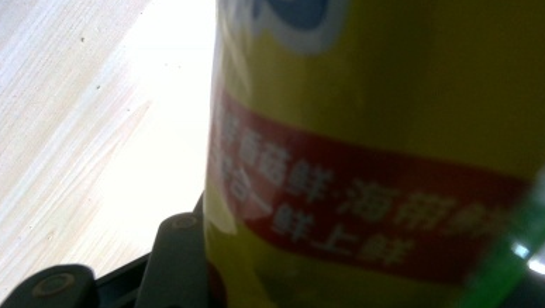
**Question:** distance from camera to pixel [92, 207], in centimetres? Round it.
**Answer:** Approximately 28 cm.

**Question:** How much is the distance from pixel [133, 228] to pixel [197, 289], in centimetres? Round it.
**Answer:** Approximately 33 cm.

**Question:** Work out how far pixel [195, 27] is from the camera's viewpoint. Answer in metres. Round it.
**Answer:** Approximately 0.25 m.

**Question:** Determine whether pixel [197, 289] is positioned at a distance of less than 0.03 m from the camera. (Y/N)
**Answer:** N.

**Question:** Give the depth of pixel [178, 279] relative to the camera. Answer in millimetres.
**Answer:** Approximately 68 mm.

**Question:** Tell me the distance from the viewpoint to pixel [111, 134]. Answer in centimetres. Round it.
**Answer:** Approximately 25 cm.

